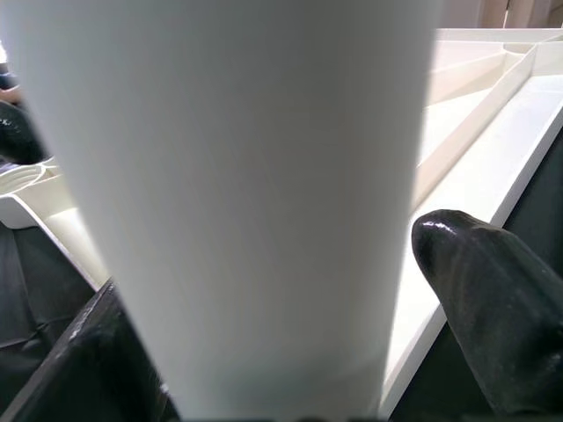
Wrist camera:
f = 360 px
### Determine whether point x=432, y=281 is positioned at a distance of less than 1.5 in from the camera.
No.

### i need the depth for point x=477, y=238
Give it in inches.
2.9 in.

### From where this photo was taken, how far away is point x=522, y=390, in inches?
Maybe 2.4 in.

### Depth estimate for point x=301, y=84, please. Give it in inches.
It's about 1.8 in away.

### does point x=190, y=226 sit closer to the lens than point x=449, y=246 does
Yes.

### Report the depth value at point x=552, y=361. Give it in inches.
I'd estimate 2.2 in.

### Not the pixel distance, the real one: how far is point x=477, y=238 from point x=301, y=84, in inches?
Roughly 2.1 in.

